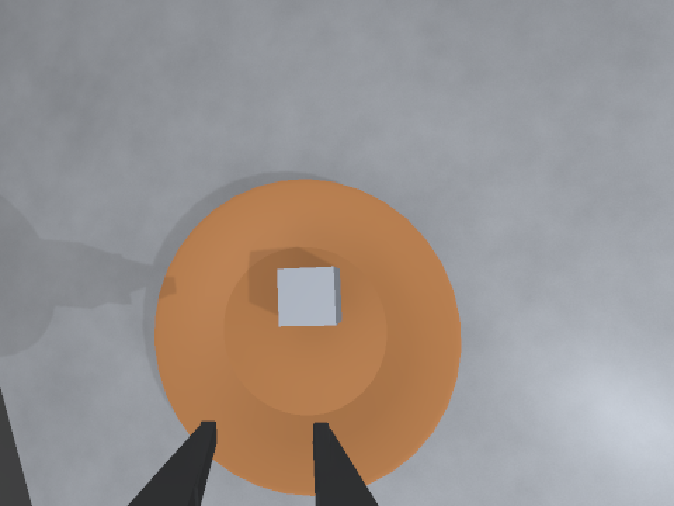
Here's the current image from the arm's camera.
Query: need distance the plate at (308, 370) to the surface at (438, 182)
Use mm.
Result: ~145 millimetres
Query: need distance the surface at (434, 447) to the block at (309, 297)
Use mm.
Result: ~121 millimetres
Query: need distance the surface at (69, 31) to the surface at (145, 55)
Use mm.
Result: ~72 millimetres
Query: need distance the surface at (535, 359) to the surface at (503, 387)
Use mm.
Result: ~25 millimetres
Query: How far off is the surface at (503, 387) from whoever took this picture (mm)?
Result: ~266 millimetres
Query: Is the block at (309, 297) more than 310 millimetres from where the picture was taken?
Result: nope
